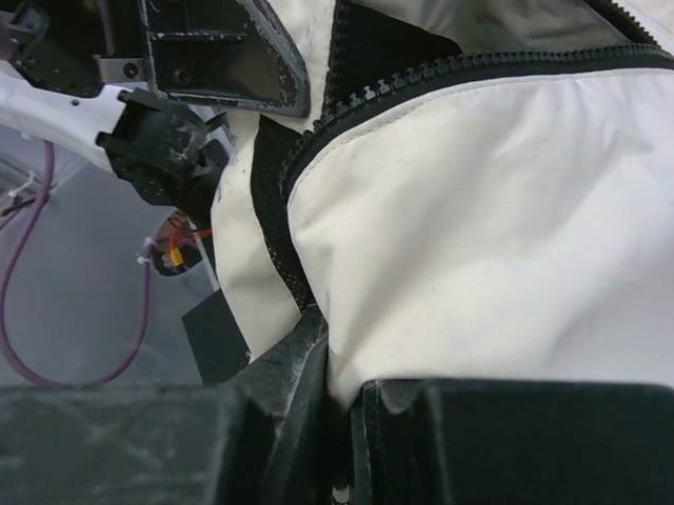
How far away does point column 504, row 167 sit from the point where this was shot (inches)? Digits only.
4
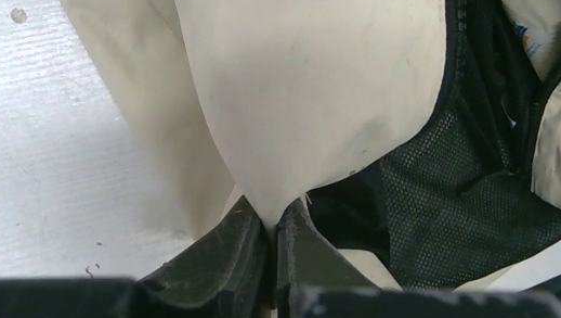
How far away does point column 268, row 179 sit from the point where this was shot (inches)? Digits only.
5
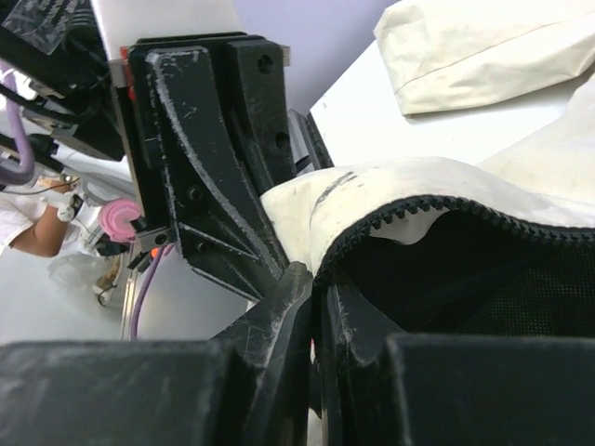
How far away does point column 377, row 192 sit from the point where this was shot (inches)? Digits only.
5
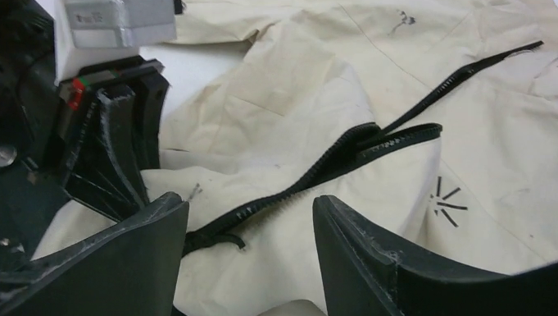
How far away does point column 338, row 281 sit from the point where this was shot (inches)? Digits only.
4
